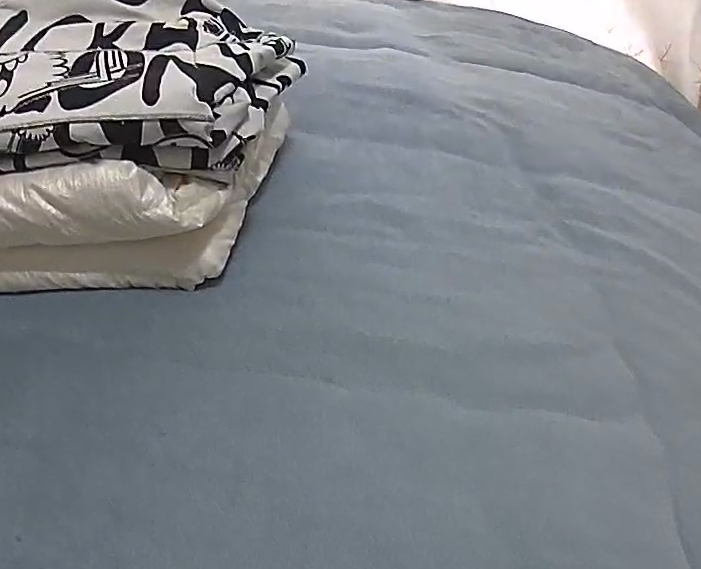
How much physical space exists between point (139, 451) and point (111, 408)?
0.041 m

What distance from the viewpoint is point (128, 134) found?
0.419 metres

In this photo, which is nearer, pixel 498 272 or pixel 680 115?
pixel 498 272

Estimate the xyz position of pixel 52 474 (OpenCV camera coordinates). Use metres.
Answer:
(-0.174, 0.106, 0.317)

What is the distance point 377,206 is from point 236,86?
0.181 metres

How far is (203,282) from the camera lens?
1.543 feet

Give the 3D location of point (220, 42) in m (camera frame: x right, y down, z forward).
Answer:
(-0.108, -0.219, 0.514)

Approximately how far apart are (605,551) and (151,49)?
0.514 m

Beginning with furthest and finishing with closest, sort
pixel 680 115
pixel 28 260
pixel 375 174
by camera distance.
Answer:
pixel 680 115, pixel 375 174, pixel 28 260

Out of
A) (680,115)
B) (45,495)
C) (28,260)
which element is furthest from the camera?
(680,115)

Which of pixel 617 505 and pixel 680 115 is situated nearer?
pixel 617 505

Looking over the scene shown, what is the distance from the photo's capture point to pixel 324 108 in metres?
0.773

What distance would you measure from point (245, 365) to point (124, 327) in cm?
9.7

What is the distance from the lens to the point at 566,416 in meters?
0.399

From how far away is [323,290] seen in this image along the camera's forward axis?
1.564ft

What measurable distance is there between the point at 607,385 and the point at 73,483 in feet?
1.218

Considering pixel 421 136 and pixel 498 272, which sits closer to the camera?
pixel 498 272

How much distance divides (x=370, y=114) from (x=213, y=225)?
14.58 inches

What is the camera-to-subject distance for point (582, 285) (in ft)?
1.727

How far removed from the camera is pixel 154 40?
1.646ft

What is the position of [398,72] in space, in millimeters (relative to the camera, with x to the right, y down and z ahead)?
(78, -332, 922)

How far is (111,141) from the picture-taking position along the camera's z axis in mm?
419

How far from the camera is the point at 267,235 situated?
52.9cm
